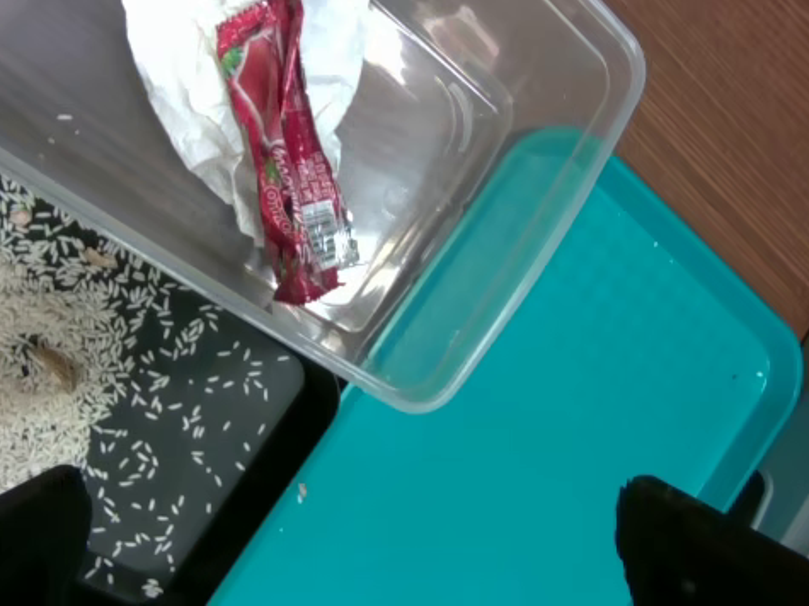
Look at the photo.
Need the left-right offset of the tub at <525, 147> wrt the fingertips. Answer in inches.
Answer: Probably 3.8 in right.
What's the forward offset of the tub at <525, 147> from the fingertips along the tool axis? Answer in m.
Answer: 0.251 m or so.
